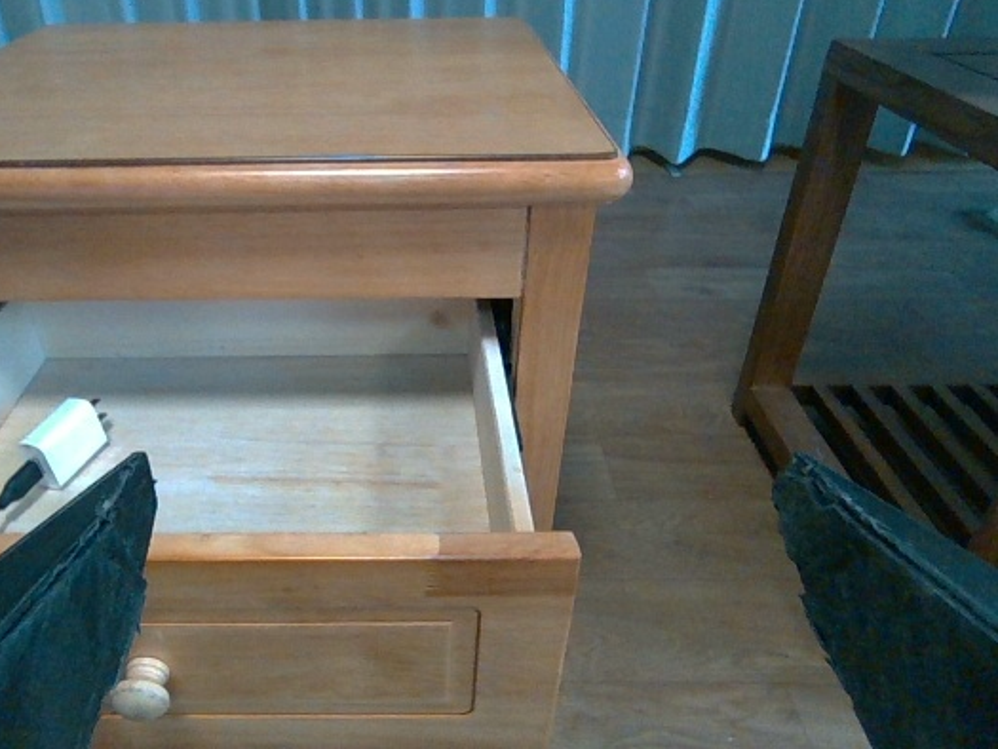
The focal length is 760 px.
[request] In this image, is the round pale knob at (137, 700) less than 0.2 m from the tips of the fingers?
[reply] No.
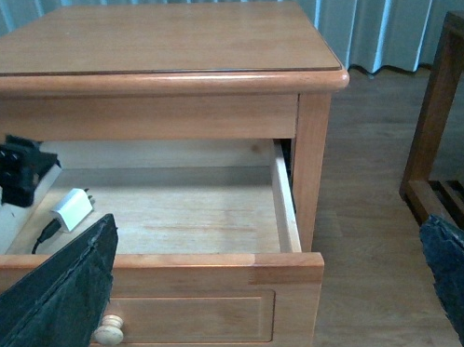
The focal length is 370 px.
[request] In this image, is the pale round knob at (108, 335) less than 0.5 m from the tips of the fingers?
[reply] Yes.
